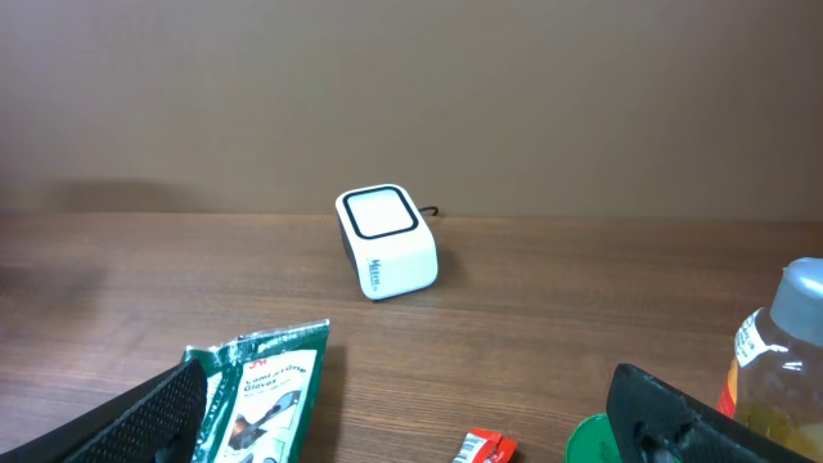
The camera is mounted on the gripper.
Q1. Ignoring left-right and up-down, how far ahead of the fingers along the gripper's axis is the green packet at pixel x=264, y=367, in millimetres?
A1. In the gripper's forward direction, the gap from the tips to the green packet at pixel x=264, y=367 measures 187 mm.

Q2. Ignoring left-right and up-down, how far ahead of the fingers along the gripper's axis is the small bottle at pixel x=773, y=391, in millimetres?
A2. In the gripper's forward direction, the gap from the tips to the small bottle at pixel x=773, y=391 measures 66 mm.

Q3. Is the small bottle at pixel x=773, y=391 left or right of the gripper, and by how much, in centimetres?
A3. Taken left-right from the claw, the small bottle at pixel x=773, y=391 is located 16.1 cm to the right.

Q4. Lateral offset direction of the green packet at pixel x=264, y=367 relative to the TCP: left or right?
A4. In this image, the green packet at pixel x=264, y=367 sits on the gripper's left.

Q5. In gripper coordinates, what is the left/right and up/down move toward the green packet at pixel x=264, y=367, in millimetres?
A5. The alignment correction needed for the green packet at pixel x=264, y=367 in the gripper's frame is 117 mm to the left and 169 mm down.

